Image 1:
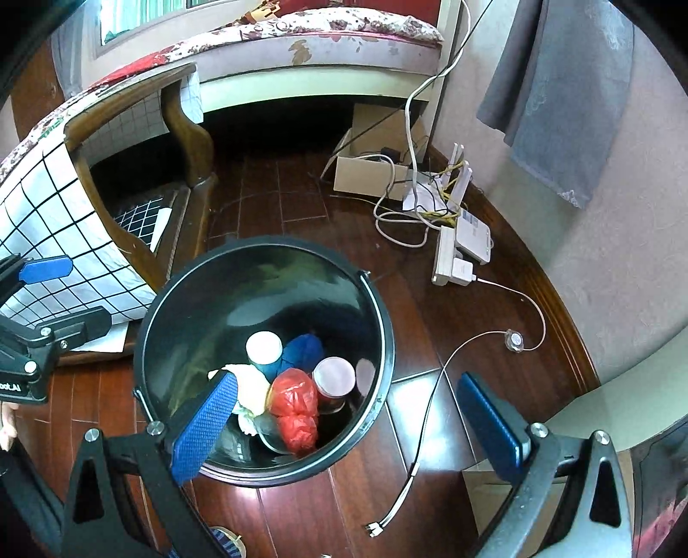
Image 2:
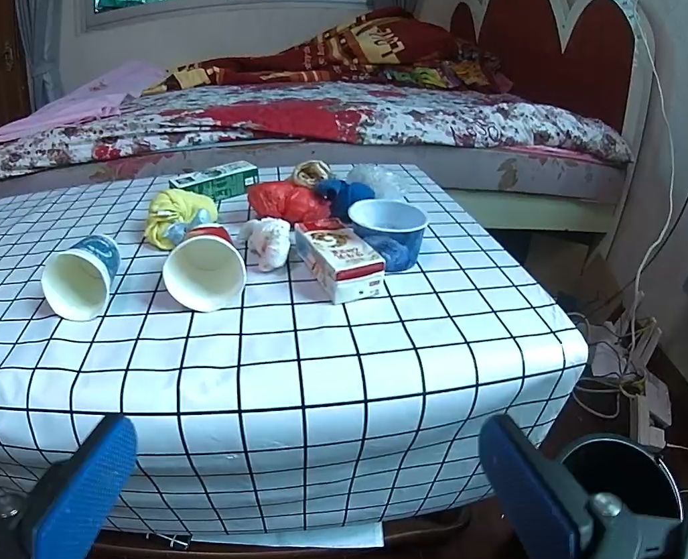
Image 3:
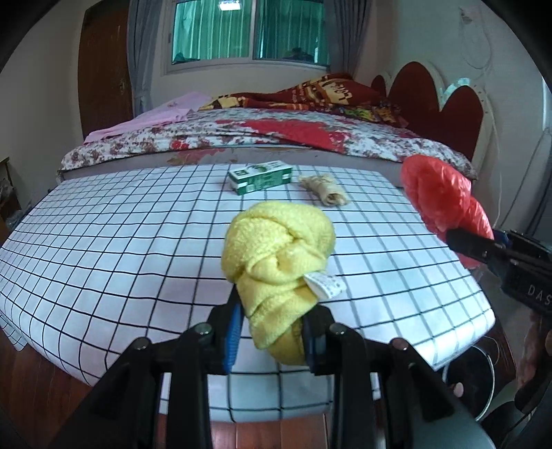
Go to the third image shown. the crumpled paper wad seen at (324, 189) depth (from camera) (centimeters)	37.7
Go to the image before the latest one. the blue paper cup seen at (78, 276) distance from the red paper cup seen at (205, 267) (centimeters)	12.5
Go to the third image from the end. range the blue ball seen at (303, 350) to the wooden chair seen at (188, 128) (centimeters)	59.9
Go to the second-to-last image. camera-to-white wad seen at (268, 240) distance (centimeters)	40.4
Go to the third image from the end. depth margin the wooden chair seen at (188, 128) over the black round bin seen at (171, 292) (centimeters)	23.7
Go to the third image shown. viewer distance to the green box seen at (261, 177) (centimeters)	41.8
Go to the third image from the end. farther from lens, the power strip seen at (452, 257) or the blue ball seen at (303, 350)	power strip
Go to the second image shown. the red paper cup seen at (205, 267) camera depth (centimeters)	34.9
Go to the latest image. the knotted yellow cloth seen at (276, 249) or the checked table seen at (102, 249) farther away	checked table
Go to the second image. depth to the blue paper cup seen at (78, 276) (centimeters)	32.6
